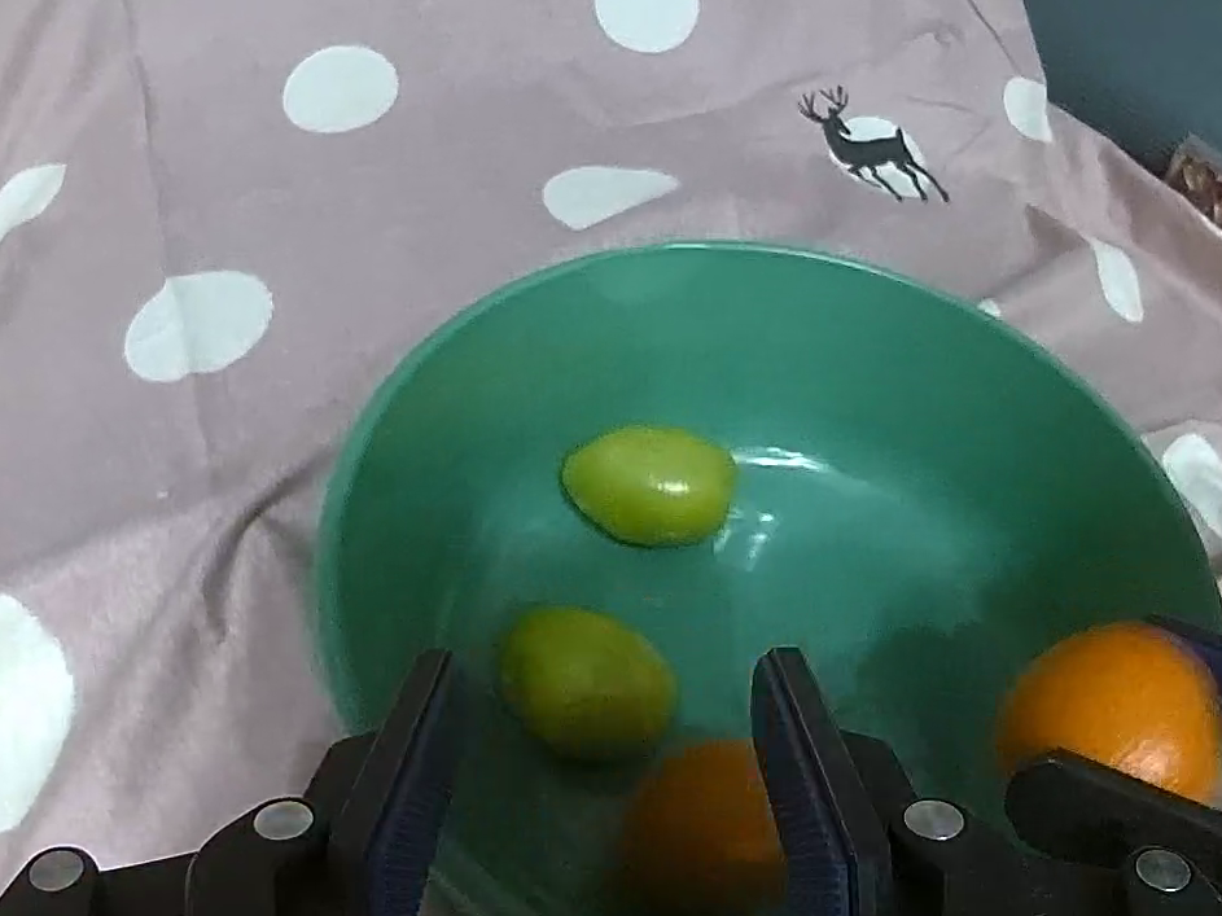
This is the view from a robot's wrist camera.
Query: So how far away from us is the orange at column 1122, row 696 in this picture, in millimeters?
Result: ~107 millimeters
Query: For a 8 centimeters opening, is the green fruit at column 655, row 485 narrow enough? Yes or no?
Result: Yes
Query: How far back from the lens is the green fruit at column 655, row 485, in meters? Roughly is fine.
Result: ~0.23 meters
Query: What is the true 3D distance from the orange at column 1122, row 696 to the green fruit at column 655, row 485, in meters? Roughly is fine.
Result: ~0.14 meters
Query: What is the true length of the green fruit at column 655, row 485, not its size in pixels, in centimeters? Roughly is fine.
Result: ~5 centimeters
